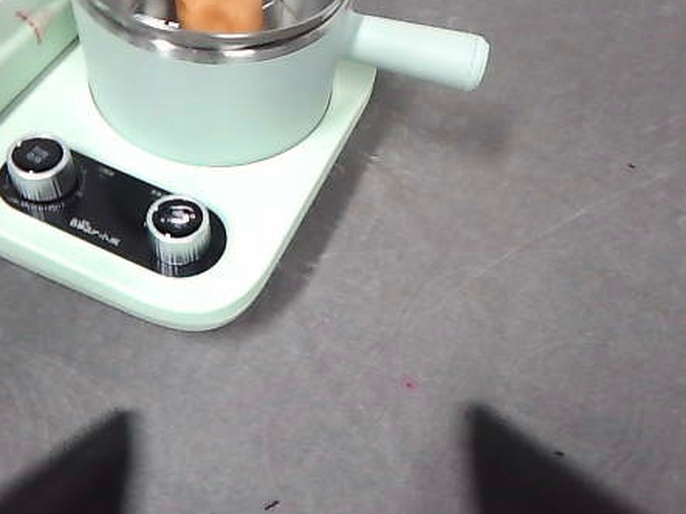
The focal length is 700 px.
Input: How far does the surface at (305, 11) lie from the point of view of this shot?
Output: About 41.8 cm.
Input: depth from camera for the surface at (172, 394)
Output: About 38.3 cm.
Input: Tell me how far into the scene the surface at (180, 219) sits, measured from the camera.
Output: About 36.3 cm.
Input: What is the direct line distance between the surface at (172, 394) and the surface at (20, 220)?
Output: About 12.5 cm.
